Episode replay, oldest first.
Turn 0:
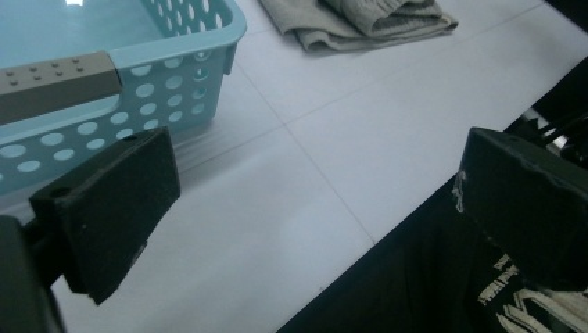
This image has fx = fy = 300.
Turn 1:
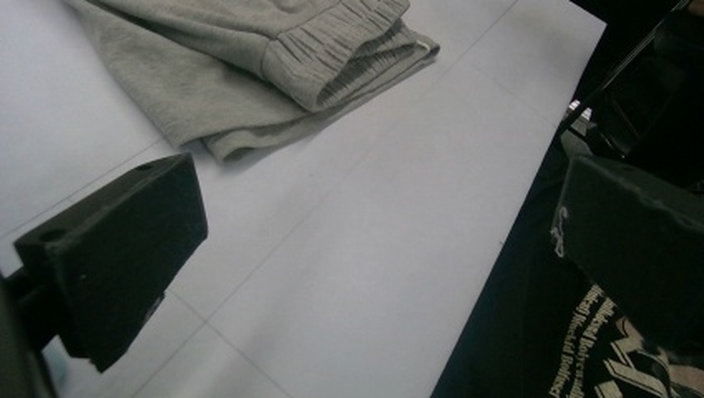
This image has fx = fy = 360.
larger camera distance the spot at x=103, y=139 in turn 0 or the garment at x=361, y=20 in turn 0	garment at x=361, y=20 in turn 0
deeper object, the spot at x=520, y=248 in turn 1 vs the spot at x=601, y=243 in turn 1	spot at x=520, y=248 in turn 1
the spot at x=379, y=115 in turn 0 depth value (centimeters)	26
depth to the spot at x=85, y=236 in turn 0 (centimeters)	6
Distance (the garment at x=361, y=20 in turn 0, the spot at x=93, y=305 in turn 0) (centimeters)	29
